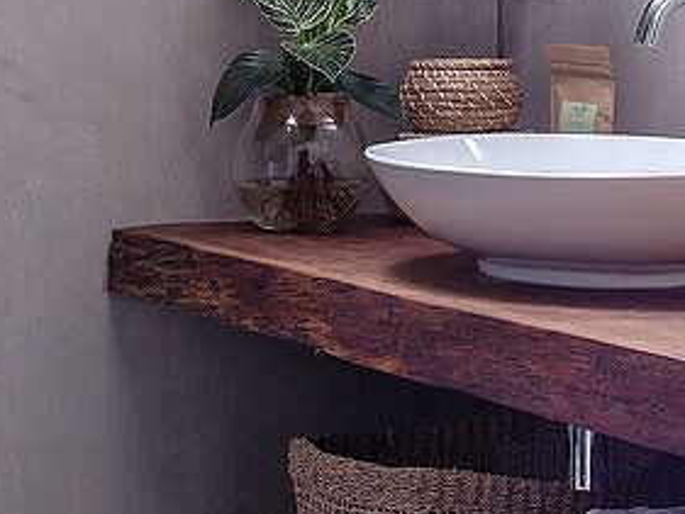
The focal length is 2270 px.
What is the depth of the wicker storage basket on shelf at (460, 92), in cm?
279.1
